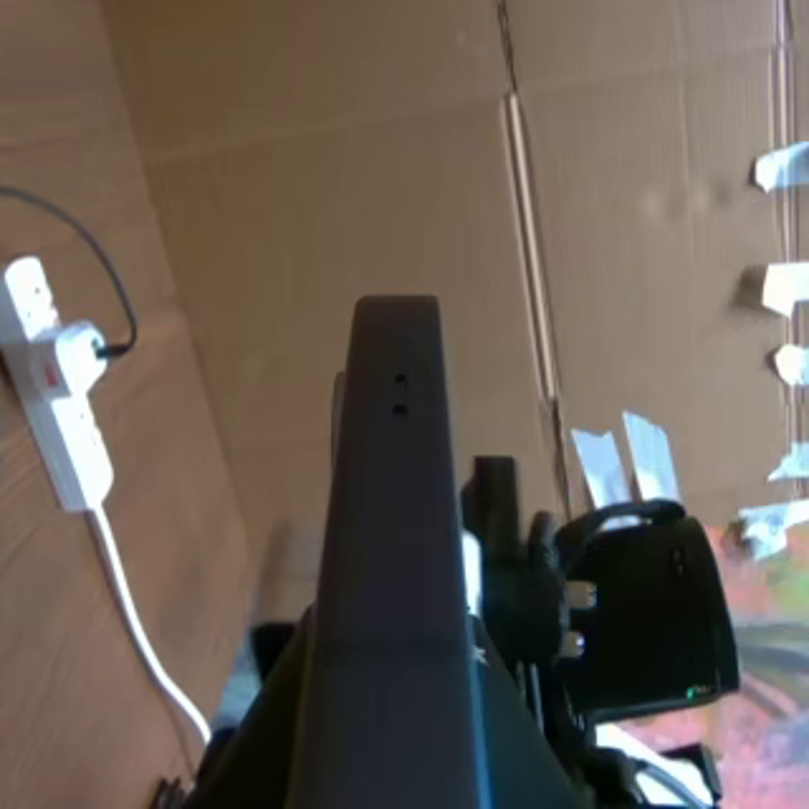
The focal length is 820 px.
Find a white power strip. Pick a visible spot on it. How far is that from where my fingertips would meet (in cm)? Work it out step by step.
Where the fingertips would meet: at (398, 645), depth ≈ 9.5 cm
White power strip: at (13, 289), depth ≈ 60.7 cm
Ahead = object depth − fingertip depth = 60.7 − 9.5 = 51.2 cm
Right of the fingertips ≈ -29.1 cm
Down from the fingertips ≈ -8.2 cm
Straight-line distance = √(ahead² + right² + down²) = √(51.2² + (-29.1)² + (-8.2)²) = 59.5 cm
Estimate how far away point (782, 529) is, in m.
1.09
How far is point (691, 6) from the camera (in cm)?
88.7
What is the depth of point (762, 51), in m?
0.90
